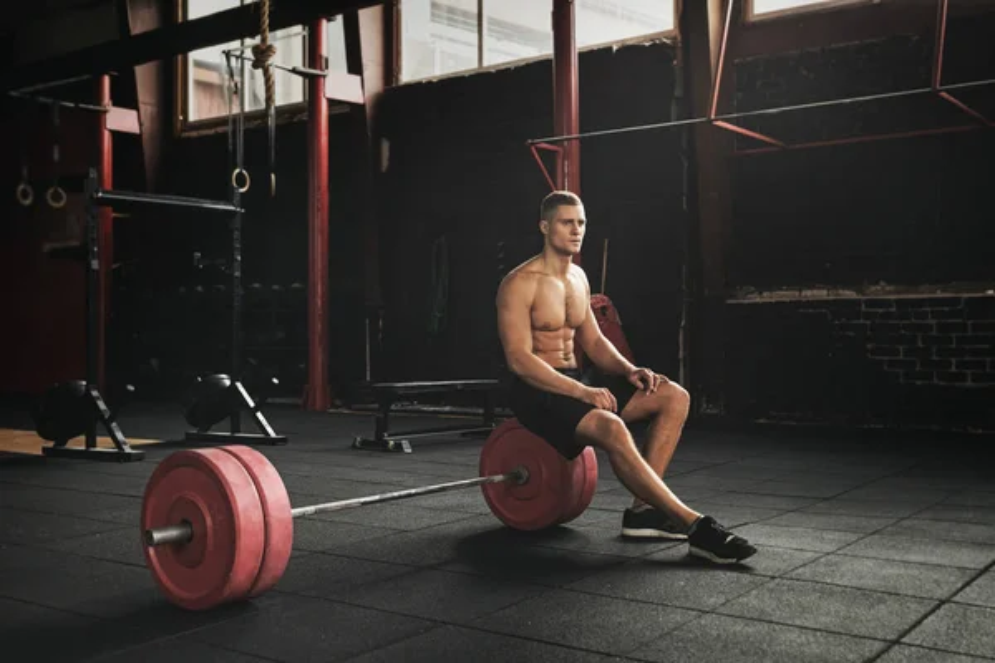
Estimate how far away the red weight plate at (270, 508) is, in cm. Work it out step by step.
Edges: (237, 445), (267, 589)
True size ≈ 37.0 cm
Apparent size = √((267 - 237)² + (589 - 445)²) = 147 px
Focal length ≈ 1010 px
Depth = focal length · true size / apparent size = 1010 · 37.0 / 147 = 254.2 cm
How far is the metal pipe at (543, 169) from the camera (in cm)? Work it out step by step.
Edges: (530, 142), (557, 190)
True size ≈ 36.8 cm
Apparent size = √((557 - 530)² + (190 - 142)²) = 55 px
Depth = focal length · true size / apparent size = 1010 · 36.8 / 55 = 675.8 cm
